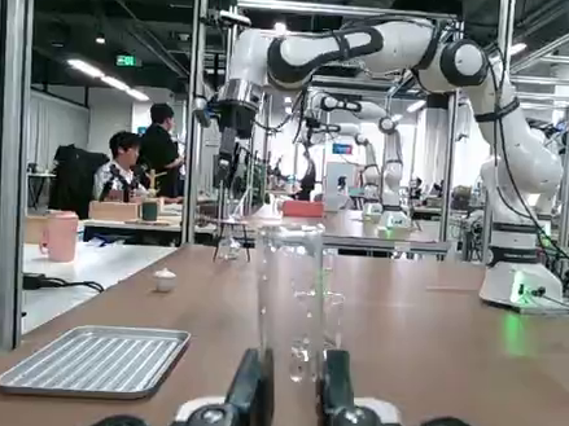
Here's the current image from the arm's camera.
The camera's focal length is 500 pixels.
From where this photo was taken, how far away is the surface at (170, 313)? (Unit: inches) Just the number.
40.3
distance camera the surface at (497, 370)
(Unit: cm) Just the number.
78.2
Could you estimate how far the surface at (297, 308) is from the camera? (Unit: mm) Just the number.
134
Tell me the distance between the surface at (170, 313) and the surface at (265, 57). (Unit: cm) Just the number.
55.4
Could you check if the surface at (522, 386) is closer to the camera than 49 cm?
no
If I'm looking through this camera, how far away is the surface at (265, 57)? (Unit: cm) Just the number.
103.7
